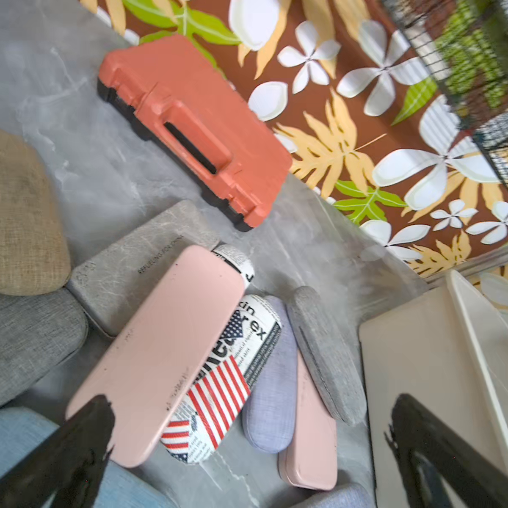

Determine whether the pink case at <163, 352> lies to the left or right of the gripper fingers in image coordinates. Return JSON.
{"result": "left"}
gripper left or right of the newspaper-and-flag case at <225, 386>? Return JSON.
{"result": "right"}
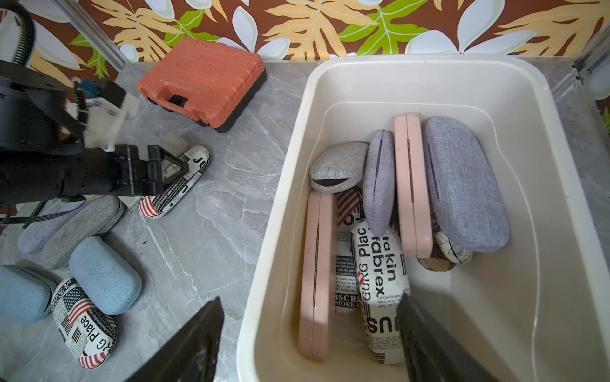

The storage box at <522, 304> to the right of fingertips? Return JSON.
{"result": true}
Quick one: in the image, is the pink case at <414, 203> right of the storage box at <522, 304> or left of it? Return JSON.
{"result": "left"}
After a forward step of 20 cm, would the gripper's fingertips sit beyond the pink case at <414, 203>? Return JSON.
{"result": true}
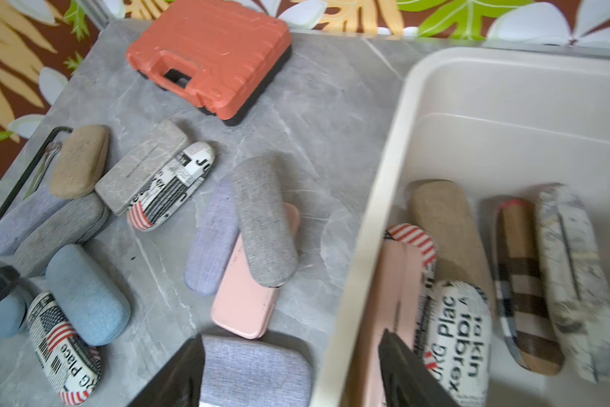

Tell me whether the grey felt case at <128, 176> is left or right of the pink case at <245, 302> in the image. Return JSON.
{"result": "left"}
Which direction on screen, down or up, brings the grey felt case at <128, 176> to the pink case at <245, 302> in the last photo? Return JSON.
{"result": "down"}
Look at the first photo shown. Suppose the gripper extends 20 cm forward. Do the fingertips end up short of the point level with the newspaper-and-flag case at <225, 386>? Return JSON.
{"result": false}
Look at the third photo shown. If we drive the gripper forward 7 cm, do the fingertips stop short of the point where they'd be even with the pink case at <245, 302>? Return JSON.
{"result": true}
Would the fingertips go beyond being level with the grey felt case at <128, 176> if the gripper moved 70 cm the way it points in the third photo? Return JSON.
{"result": true}
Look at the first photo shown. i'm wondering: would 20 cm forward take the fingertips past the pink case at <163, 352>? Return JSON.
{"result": true}
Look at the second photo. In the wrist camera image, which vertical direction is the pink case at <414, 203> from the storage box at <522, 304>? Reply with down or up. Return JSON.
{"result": "up"}
